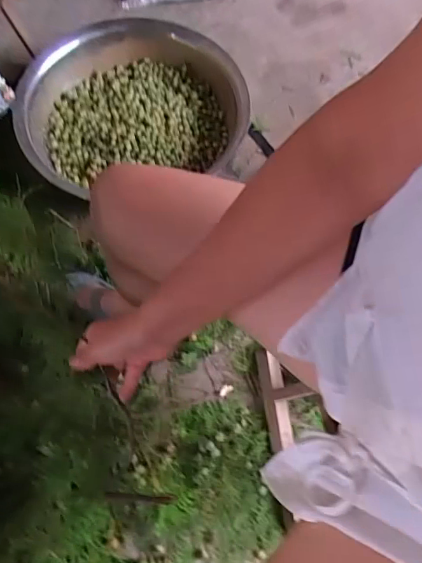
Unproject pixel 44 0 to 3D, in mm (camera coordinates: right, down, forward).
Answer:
(-438, -736, 1193)

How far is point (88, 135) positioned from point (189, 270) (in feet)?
2.098

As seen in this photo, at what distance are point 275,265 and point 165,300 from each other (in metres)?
0.100

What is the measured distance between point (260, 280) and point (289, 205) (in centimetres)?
8.1

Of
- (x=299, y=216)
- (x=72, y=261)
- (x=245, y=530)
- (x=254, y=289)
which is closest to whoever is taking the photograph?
(x=299, y=216)

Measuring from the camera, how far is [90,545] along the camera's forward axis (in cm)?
71.0

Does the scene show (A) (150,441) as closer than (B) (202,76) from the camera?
Yes

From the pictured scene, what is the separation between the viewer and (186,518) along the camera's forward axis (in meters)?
0.738

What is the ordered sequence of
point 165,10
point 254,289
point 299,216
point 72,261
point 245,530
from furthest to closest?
point 165,10 > point 72,261 > point 245,530 > point 254,289 > point 299,216

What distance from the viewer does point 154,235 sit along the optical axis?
0.447m

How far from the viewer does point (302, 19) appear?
1.179 m

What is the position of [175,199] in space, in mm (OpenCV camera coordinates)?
(-34, -80, 438)

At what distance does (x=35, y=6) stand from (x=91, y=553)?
131.4 centimetres

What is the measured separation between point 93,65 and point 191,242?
0.719 m

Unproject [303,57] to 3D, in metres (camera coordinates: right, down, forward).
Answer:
(0.219, -0.534, 1.103)

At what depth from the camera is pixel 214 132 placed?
0.946 meters

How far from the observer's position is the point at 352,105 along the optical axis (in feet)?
1.026

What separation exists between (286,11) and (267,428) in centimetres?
102.3

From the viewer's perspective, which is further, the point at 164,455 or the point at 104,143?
the point at 104,143

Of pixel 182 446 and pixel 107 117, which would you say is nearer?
pixel 182 446

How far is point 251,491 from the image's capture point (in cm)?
76.2

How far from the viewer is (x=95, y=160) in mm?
893

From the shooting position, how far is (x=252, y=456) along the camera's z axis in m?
0.777
